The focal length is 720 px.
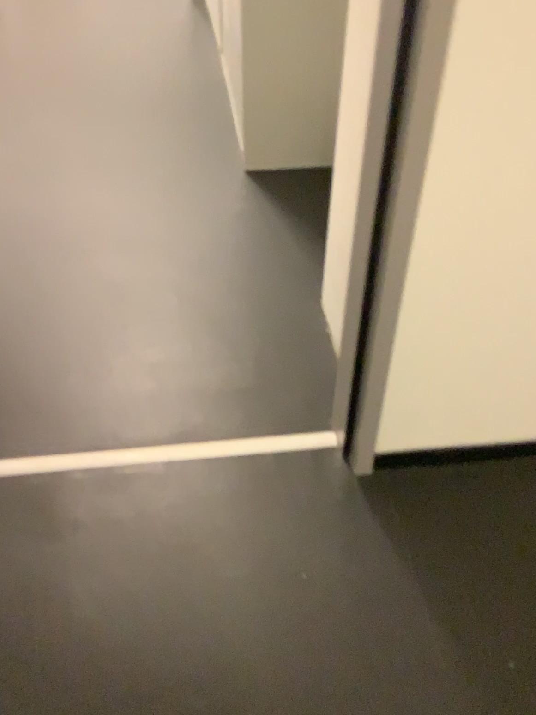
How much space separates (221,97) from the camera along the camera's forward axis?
2.94 meters

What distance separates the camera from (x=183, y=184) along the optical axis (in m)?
2.36

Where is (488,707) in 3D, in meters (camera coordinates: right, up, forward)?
(0.34, -0.53, 1.11)

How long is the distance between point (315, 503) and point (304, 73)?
1.44 meters

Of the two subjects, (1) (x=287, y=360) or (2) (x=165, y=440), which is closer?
(2) (x=165, y=440)

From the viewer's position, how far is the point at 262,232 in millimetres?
2143

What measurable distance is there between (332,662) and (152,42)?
3085 millimetres

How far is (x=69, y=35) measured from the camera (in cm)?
348

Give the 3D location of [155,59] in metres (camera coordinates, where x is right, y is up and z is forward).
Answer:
(-0.50, 1.34, 3.26)

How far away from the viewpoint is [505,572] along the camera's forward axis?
1286 millimetres

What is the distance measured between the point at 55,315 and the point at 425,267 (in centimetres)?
103

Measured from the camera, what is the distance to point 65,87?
9.79 feet

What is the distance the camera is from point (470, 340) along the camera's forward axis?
49.8 inches

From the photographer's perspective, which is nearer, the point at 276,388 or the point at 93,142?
the point at 276,388

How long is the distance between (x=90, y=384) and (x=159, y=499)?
366mm

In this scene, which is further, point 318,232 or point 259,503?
point 318,232

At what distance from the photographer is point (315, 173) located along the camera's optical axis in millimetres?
2448

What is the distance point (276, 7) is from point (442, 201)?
1323 mm

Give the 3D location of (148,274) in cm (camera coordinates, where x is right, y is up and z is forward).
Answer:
(-32, 22, 196)

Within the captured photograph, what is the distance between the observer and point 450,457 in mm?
1472

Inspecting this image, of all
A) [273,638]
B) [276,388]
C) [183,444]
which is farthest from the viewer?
[276,388]

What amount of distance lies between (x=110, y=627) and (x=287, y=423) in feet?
1.83

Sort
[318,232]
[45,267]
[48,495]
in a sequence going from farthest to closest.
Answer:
[318,232] → [45,267] → [48,495]
